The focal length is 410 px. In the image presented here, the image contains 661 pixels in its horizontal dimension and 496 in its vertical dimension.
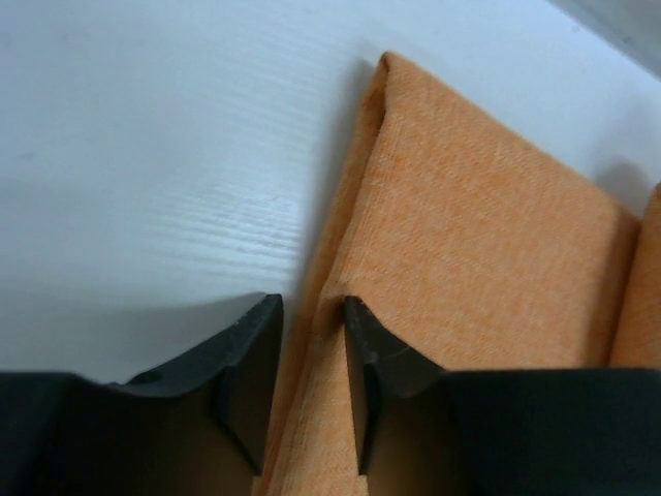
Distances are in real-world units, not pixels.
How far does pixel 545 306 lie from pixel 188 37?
7.74 inches

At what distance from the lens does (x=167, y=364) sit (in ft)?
0.259

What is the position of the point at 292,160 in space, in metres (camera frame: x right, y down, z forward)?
(-0.015, -0.035, 0.151)

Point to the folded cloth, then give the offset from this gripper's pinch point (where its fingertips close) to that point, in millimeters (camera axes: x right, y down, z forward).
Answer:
[485, 248], offset (75, -19, 33)

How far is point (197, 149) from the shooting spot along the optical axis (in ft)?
0.443

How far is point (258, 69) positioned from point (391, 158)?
0.192 ft

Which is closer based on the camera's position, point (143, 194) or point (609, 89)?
point (143, 194)

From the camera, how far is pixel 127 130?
0.410 ft

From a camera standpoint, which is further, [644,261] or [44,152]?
[644,261]

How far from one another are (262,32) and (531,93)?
149 millimetres

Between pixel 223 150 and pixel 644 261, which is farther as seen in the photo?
pixel 644 261

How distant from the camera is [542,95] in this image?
0.219 m

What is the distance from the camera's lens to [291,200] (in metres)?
0.152

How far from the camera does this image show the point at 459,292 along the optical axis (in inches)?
6.95

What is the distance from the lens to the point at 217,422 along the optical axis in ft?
0.194

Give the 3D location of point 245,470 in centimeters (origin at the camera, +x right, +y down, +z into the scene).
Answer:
(-1.8, 4.5, 8.3)

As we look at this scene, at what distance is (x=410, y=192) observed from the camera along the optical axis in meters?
0.161

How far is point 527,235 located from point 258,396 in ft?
0.509
